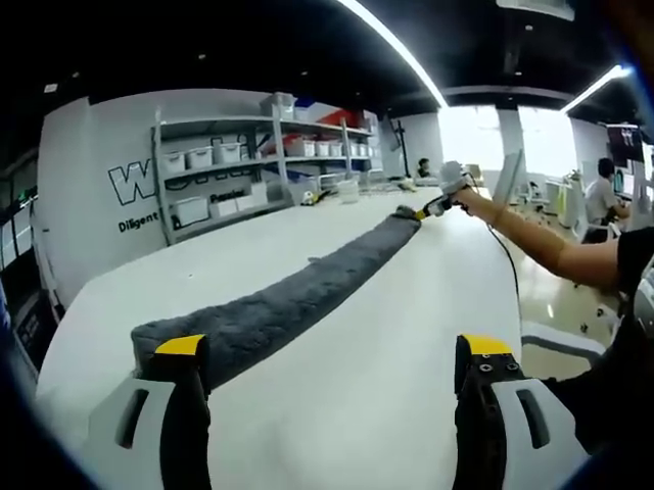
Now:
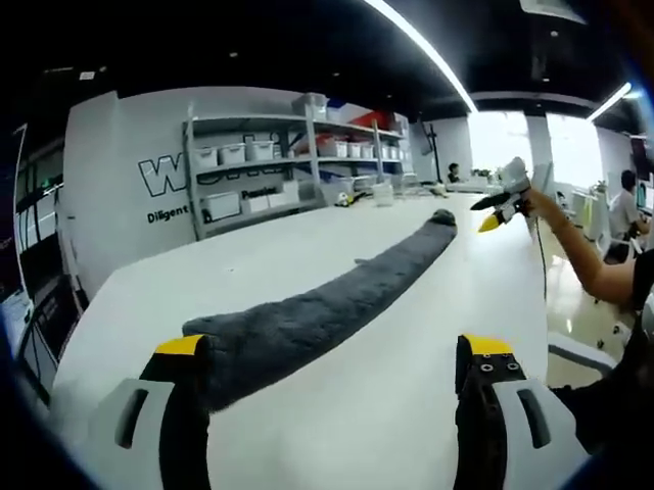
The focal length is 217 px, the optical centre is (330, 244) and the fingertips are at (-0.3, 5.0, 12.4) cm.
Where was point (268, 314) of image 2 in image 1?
[209, 318]
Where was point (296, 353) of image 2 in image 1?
[234, 358]
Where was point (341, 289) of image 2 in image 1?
[286, 290]
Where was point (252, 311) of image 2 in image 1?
[194, 316]
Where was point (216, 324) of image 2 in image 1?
[158, 330]
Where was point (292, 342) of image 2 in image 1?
[231, 347]
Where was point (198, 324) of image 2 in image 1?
[143, 330]
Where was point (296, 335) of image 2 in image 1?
[235, 339]
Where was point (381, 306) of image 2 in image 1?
[329, 305]
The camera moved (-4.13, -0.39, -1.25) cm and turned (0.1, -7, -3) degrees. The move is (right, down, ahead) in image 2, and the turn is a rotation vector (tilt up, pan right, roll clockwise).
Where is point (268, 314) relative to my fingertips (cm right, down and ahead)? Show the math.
Match in image 1: (209, 318)
Lens distortion: too large to triangulate
Depth ≈ 23.6 cm
Right of the camera ≈ -7.3 cm
Down from the camera ≈ 8.2 cm
From the fingertips = (right, down, depth) - fingertips = (-7.3, 8.2, 23.6) - (-0.3, 5.0, 12.4) = (-7.0, 3.2, 11.2) cm
Between the fingers? no
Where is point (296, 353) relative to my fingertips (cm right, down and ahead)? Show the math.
Match in image 1: (234, 358)
Lens distortion: too large to triangulate
Depth ≈ 19.4 cm
Right of the camera ≈ -3.4 cm
Down from the camera ≈ 10.8 cm
From the fingertips = (right, down, depth) - fingertips = (-3.4, 10.8, 19.4) - (-0.3, 5.0, 12.4) = (-3.1, 5.8, 7.0) cm
Between the fingers? no
